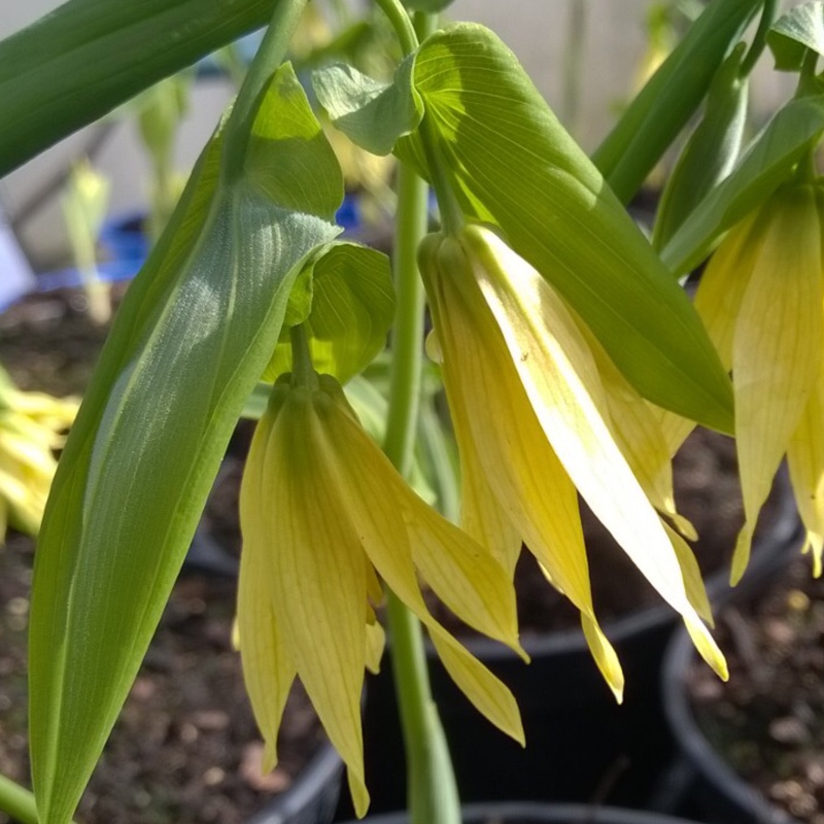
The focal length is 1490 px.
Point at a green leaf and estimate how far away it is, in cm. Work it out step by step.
Position in the image: (565, 218)
Edge pixels: (430, 39), (726, 428)
Size in pixels = sqrt((726 - 430)^2 + (428 - 39)^2) = 489 px
Physical size ≈ 4.5 cm
Distance = focal length * physical size / size in pixels = 1490 * 4.5 / 489 = 13.7 cm
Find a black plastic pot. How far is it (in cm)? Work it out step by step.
Position in the image: (558, 711)
Edge pixels: (373, 797), (796, 535)
Size in pixels = sqrt((796 - 373)^2 + (797 - 535)^2) = 498 px
Physical size ≈ 9.7 cm
Distance = focal length * physical size / size in pixels = 1490 * 9.7 / 498 = 29.0 cm
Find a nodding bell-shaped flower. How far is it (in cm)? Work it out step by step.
Position in the image: (539, 432)
Edge pixels: (444, 238), (724, 675)
Size in pixels = sqrt((724 - 444)^2 + (675 - 238)^2) = 519 px
Physical size ≈ 4.8 cm
Distance = focal length * physical size / size in pixels = 1490 * 4.8 / 519 = 13.8 cm
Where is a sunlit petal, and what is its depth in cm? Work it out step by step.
Position in the image: (578, 413)
Edge pixels: (476, 228), (705, 629)
Size in pixels = sqrt((705 - 476)^2 + (629 - 228)^2) = 462 px
Physical size ≈ 4.2 cm
Distance = focal length * physical size / size in pixels = 1490 * 4.2 / 462 = 13.5 cm
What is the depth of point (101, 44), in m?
0.14
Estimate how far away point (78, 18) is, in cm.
13.6
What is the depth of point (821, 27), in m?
0.14
